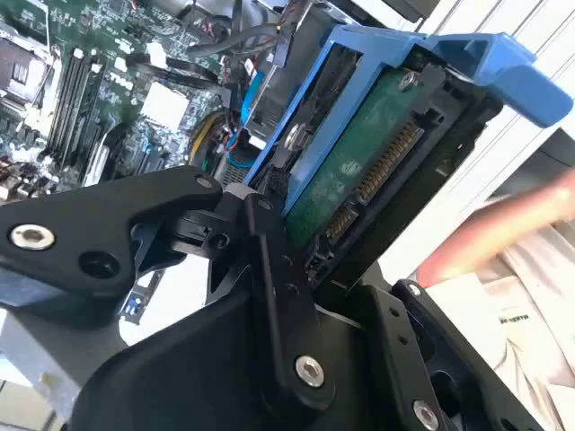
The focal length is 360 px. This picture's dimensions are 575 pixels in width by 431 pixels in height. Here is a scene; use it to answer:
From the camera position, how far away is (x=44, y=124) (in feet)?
1.399

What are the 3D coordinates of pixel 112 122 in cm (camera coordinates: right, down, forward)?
(-21.0, -11.1, 42.5)

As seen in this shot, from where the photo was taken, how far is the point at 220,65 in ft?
1.307

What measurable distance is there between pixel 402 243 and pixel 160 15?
44.7cm

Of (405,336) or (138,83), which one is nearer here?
(405,336)

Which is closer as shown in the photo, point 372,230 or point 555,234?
point 372,230

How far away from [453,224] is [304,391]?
543mm

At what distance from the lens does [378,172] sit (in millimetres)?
93

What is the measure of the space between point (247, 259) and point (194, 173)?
3.3 cm

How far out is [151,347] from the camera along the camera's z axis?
0.061 meters

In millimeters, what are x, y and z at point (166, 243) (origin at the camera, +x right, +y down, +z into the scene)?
(-35, 8, 103)

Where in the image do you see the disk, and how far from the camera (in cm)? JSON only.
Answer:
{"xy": [359, 162], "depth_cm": 9.9}

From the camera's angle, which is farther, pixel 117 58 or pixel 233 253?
pixel 117 58

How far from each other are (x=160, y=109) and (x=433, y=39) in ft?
1.266

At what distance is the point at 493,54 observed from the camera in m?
0.071

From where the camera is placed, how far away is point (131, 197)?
0.284 feet

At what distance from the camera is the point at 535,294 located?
2.082ft

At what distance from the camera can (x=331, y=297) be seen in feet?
0.355
